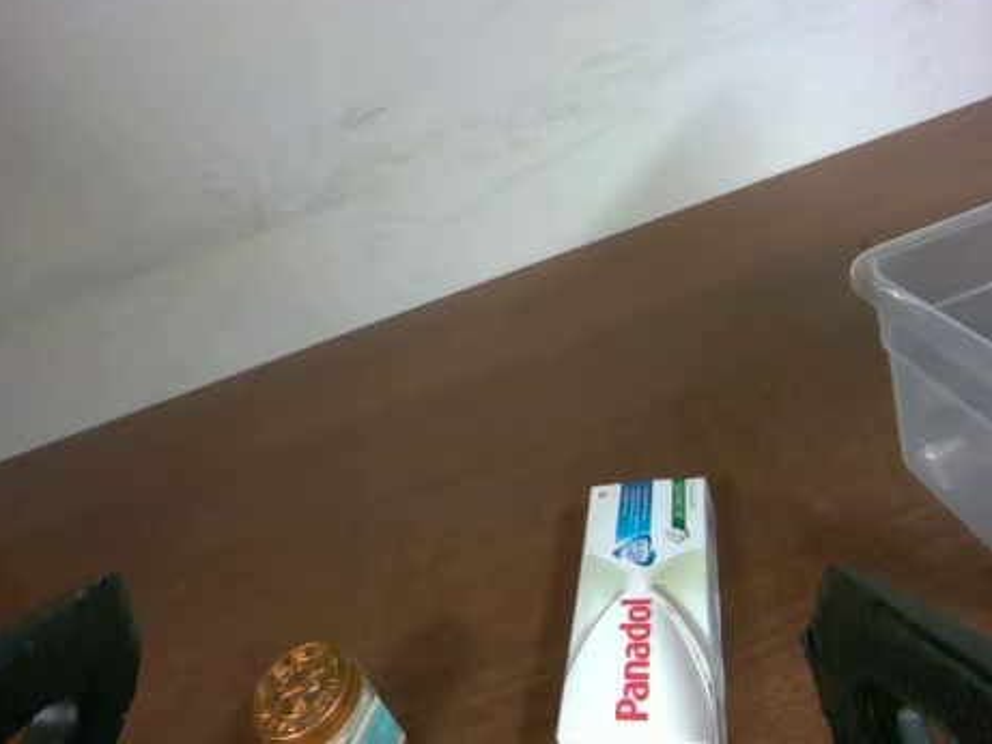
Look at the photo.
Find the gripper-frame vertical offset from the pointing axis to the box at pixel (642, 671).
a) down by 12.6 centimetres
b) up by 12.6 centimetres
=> a
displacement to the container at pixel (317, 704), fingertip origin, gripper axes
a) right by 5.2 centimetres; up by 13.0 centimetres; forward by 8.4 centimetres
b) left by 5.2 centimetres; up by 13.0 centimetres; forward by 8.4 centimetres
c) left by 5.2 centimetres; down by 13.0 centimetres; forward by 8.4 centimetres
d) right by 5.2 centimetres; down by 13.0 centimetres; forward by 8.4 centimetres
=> c
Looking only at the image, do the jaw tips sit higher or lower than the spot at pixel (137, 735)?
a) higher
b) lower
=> a
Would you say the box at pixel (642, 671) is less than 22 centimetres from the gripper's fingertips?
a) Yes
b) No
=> a
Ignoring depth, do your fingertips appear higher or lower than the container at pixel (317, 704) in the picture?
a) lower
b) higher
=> b
